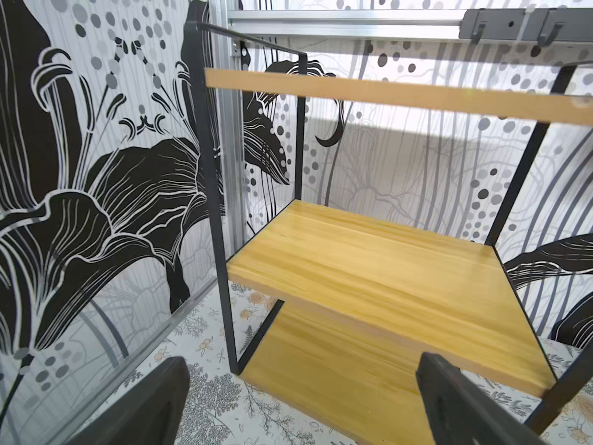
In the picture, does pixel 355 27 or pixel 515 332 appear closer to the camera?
pixel 515 332

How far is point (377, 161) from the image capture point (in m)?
0.43

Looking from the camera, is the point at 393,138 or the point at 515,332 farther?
the point at 393,138

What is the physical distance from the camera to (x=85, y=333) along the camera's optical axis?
327 mm

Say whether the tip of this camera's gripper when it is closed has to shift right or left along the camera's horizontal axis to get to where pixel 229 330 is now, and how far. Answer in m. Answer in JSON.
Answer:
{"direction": "left", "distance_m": 0.081}

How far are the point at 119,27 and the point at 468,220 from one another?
1.825ft

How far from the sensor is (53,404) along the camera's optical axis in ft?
1.01

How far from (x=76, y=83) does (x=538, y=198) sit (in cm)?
63.5

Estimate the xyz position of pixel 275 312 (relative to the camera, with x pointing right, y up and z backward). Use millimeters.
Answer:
(-36, -144, -431)

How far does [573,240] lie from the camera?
15.47 inches

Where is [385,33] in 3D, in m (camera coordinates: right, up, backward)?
(0.120, 0.239, -0.338)

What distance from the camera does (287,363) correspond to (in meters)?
0.35

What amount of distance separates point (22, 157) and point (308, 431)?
0.40 metres

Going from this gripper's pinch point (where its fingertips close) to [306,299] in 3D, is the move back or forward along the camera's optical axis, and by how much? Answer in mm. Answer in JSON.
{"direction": "forward", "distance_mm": 136}

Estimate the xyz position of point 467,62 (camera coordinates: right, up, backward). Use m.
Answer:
(0.234, 0.204, -0.340)

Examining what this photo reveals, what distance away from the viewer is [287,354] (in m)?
0.36

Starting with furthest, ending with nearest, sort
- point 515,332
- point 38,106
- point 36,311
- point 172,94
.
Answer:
point 172,94
point 36,311
point 38,106
point 515,332

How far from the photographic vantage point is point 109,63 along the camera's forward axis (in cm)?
29.4

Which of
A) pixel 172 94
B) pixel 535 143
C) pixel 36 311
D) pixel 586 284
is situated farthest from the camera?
pixel 586 284

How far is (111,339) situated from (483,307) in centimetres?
46.8

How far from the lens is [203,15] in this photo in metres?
0.38

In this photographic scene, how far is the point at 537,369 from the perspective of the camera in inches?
7.19

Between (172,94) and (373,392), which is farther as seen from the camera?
(172,94)

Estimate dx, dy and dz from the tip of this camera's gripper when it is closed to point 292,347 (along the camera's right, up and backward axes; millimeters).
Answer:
(-5, -125, -279)

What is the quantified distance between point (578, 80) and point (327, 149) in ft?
1.10

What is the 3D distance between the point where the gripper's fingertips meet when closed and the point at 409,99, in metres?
0.14

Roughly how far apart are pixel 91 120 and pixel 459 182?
1.681 feet
